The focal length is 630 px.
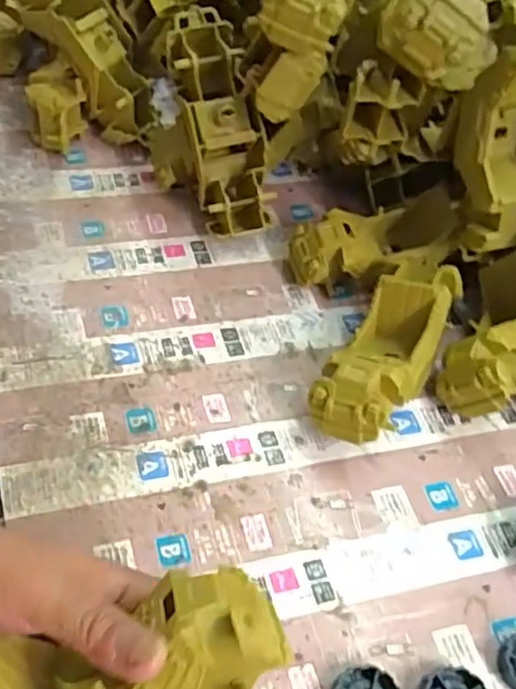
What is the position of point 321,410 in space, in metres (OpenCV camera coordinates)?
(0.041, 0.046, 0.433)

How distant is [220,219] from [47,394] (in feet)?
0.695

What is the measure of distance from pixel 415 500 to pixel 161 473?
17.5cm

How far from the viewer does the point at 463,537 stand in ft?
1.407

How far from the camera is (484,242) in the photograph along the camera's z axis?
0.497 metres

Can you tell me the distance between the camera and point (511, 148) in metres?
0.506

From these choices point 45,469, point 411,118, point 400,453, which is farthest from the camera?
point 411,118

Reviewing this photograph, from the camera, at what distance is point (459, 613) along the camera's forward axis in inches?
15.53

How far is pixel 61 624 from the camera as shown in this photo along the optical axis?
239mm

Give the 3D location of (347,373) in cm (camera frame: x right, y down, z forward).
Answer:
(5.6, 2.2, 42.7)

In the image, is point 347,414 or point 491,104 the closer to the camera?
point 347,414

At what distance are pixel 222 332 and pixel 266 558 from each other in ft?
0.605

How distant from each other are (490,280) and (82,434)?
0.337m

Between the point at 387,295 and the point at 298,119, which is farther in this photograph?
the point at 298,119

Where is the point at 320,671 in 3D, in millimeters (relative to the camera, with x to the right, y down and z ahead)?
(36, 191, 353)

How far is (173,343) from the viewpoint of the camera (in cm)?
48.3

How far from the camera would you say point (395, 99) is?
1.603 ft

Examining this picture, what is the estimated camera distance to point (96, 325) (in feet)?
1.565

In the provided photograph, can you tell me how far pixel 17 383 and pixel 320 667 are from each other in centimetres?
27.3

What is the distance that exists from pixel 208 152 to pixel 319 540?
0.326 m

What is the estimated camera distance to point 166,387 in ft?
1.493

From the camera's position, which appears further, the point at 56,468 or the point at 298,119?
the point at 298,119

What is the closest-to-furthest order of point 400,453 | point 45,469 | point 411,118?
point 45,469 → point 400,453 → point 411,118
